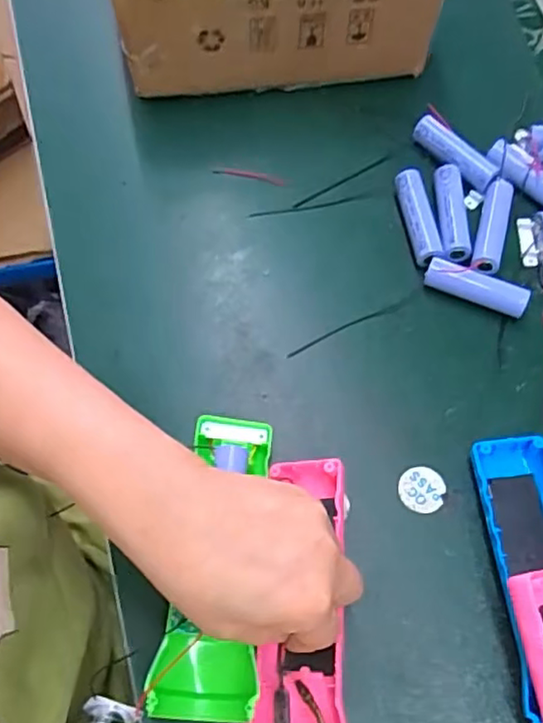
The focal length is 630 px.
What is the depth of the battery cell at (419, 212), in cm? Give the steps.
Edge pixels: (403, 170), (429, 263)
Physical size ≈ 6.4 cm
Apparent size = √((429 - 403)² + (263 - 170)²) = 97 px
Depth = focal length · physical size / apparent size = 630 · 6.4 / 97 = 41.6 cm
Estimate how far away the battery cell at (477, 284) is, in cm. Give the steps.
Edge pixels: (425, 269), (527, 306)
Physical size ≈ 6.8 cm
Apparent size = √((527 - 425)² + (306 - 269)²) = 109 px
Depth = focal length · physical size / apparent size = 630 · 6.8 / 109 = 39.3 cm
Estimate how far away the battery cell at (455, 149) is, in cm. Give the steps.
Edge pixels: (416, 123), (491, 183)
Physical size ≈ 6.5 cm
Apparent size = √((491 - 416)² + (183 - 123)²) = 96 px
Depth = focal length · physical size / apparent size = 630 · 6.5 / 96 = 42.7 cm
